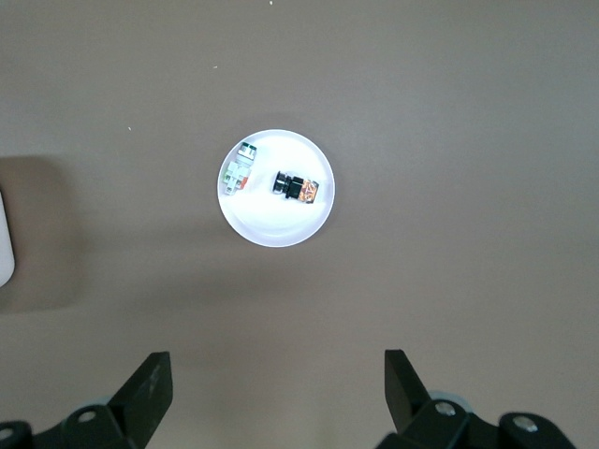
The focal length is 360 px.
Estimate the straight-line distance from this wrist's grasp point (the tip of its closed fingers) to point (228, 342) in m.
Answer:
0.493

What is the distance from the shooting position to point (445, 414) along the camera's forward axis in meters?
0.100

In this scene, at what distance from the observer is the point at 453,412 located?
0.101 m

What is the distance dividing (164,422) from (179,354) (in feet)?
0.434

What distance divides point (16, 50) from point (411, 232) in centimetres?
68.5

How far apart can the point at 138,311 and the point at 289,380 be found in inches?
11.29

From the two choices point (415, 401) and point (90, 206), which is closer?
point (415, 401)

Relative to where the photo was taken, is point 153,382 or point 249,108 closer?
point 153,382

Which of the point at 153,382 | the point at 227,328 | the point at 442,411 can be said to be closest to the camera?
the point at 442,411

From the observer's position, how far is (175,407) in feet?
2.088

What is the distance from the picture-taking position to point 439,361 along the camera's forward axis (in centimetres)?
62.8

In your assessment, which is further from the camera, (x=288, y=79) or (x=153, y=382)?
(x=288, y=79)

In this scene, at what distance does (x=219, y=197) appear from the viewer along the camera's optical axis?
57.2 cm

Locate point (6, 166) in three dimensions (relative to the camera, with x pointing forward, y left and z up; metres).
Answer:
(0.579, 0.477, 0.095)

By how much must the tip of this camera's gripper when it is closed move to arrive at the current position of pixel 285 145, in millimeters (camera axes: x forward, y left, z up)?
(412, 14, 188)

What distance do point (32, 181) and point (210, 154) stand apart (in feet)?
0.965

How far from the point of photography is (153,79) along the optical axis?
0.564 meters

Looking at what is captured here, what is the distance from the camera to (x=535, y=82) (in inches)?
22.35

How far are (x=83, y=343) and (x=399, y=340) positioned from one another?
1.785ft

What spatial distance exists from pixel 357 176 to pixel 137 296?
0.420m

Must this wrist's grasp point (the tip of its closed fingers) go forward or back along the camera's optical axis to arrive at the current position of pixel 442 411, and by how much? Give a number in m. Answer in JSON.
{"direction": "back", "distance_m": 0.062}

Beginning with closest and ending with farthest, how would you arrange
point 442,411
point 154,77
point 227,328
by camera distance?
point 442,411 → point 154,77 → point 227,328

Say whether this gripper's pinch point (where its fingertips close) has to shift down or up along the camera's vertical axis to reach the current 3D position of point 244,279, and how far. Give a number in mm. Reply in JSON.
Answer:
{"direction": "down", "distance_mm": 29}

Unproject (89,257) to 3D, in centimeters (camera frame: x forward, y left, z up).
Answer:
(60.0, 35.5, -5.3)

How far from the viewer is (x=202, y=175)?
1.918 ft

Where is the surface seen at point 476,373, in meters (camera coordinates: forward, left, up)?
(0.632, -0.308, -0.260)

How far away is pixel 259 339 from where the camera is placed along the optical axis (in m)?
0.621
